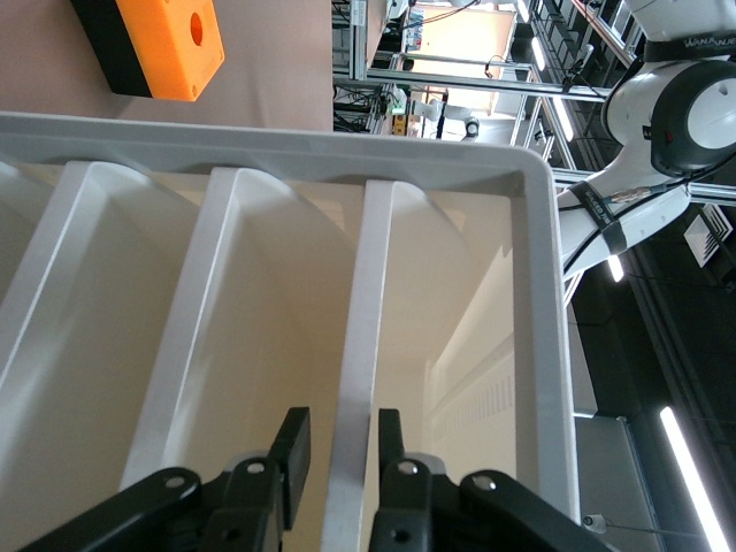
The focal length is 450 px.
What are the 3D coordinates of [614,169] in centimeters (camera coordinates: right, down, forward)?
(30.6, -14.0, 55.7)

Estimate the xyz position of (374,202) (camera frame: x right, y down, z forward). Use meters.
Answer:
(0.001, -0.033, 0.190)

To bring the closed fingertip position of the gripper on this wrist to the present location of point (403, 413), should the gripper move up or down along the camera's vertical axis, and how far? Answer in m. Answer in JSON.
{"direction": "down", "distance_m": 0.071}

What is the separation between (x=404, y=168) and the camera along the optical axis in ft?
0.629

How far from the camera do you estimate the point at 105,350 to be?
20.4 centimetres

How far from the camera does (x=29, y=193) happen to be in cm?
22.3

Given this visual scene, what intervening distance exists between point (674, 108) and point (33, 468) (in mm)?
597

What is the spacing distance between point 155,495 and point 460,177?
6.20 inches

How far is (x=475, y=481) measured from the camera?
110 mm

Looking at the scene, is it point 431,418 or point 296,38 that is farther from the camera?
point 296,38

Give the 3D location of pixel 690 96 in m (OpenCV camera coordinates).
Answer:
(0.331, -0.192, 0.458)

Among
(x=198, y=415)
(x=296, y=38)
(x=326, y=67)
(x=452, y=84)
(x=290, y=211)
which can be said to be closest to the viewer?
(x=198, y=415)

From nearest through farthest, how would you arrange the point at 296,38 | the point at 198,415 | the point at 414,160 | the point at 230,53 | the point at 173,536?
the point at 173,536 < the point at 198,415 < the point at 414,160 < the point at 230,53 < the point at 296,38

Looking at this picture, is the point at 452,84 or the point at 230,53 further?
the point at 452,84

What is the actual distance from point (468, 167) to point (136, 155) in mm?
148

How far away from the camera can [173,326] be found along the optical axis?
16.2 cm

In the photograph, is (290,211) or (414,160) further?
(290,211)

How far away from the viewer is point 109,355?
0.673 feet

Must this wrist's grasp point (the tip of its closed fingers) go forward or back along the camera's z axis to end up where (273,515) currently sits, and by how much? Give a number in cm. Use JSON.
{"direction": "back", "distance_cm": 6.7}

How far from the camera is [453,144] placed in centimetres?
18.7

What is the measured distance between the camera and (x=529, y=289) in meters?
0.168

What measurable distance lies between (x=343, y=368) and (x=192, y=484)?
0.210ft

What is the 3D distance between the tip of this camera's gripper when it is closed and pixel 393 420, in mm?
28

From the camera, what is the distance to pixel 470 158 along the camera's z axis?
0.187 m

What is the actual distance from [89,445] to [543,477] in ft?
0.595

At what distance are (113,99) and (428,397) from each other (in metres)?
0.368

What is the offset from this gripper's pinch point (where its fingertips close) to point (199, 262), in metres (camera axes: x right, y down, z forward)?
(-0.056, -0.069, 0.007)
